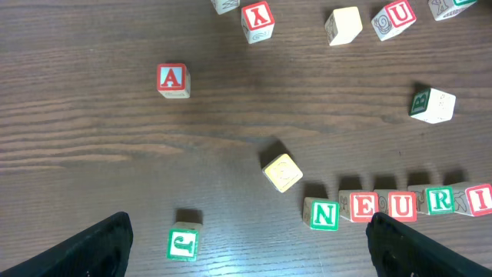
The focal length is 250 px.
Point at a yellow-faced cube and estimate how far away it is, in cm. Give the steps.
Position in the image: (282, 172)
Edges: (273, 161), (292, 184)
Apparent size = sqrt((292 - 273)^2 + (184 - 161)^2) = 30 px
Actual size: about 3.2 cm
Distance from the camera = focal length * actual size / apparent size = 250 * 3.2 / 30 = 26.7 cm
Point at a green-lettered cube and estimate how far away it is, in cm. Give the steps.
Position in the image: (183, 243)
Edges: (168, 239), (199, 243)
Apparent size = sqrt((199 - 168)^2 + (243 - 239)^2) = 31 px
Actual size: about 3.1 cm
Distance from the camera = focal length * actual size / apparent size = 250 * 3.1 / 31 = 25.0 cm
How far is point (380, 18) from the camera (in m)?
0.298
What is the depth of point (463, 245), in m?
0.292
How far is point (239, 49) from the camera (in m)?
0.304
